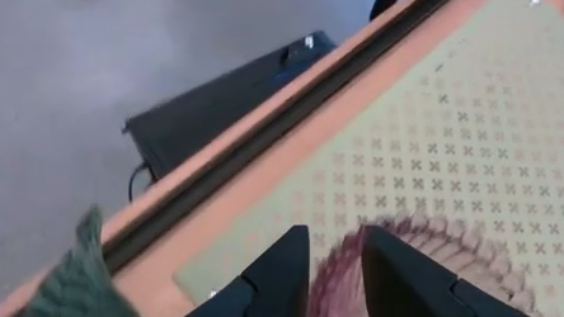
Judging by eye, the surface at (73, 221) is 1083 mm from the camera.
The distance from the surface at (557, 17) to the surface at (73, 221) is 1116 mm.
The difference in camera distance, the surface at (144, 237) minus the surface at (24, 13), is -1034 mm.
